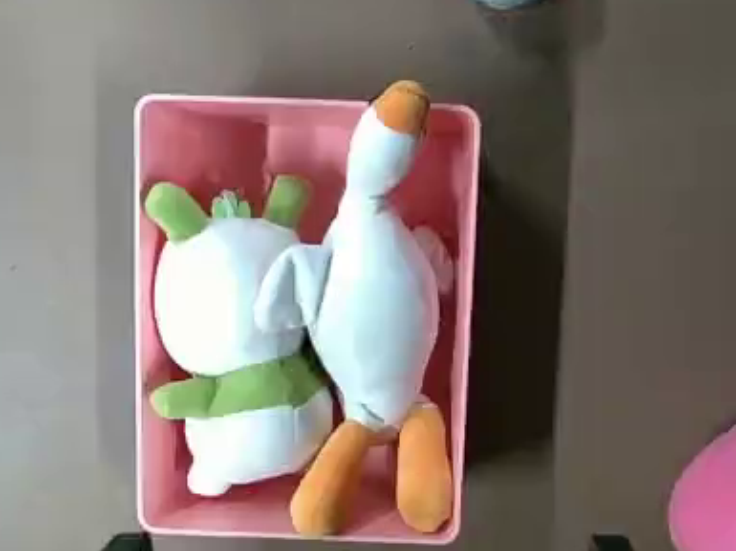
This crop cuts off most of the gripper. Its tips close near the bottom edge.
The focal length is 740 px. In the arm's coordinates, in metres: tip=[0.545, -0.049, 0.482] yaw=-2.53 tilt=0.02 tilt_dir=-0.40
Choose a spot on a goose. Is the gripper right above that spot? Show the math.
Goose: at (375, 299)
Going straight down, the gripper lands at: (413, 302)
Gap right in the image ≈ -0.026 m
Gap up in the image ≈ 0.005 m
Image right, in the arm's axes = (cos(yaw), sin(yaw)) = (cos(-2.53), sin(-2.53)) = (-0.819, -0.574)
Image up, in the arm's axes = (-sin(yaw), cos(yaw)) = (0.574, -0.819)
Move = gap right · image right + gap up · image up = -0.026 · (-0.819, -0.574) + 0.005 · (0.574, -0.819) = (0.024, 0.011) m
Goal = tip + move = (0.545, -0.049) + (0.024, 0.011) = (0.569, -0.038) m
Length of the move = √(0.024² + 0.011²) = 0.026 m
Lined up (within 0.02 m)? 0.026 ≥ 0.02, so no
